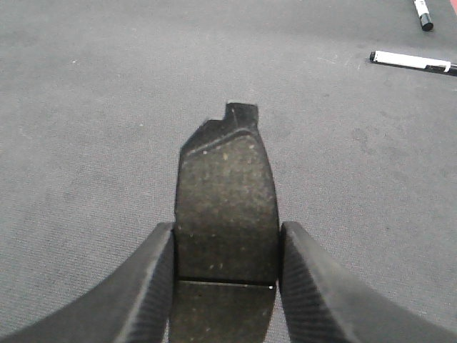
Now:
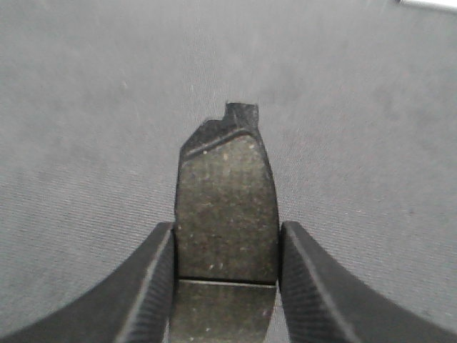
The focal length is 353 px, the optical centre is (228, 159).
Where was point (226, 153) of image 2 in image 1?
moved
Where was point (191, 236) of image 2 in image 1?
moved
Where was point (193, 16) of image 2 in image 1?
[199, 72]
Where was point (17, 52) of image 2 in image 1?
[50, 98]
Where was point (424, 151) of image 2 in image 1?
[396, 179]
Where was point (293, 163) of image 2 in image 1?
[284, 188]
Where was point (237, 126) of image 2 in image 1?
moved
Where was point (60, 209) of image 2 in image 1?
[82, 222]
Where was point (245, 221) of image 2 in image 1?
moved
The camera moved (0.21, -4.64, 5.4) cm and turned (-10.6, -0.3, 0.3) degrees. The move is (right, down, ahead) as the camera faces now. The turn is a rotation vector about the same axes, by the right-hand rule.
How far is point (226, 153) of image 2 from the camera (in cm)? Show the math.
Same point in image 1: it moved, so can't triangulate
Depth ≈ 11.7 cm
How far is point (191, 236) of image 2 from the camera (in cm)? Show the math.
Same point in image 1: it moved, so can't triangulate
Depth ≈ 11.3 cm
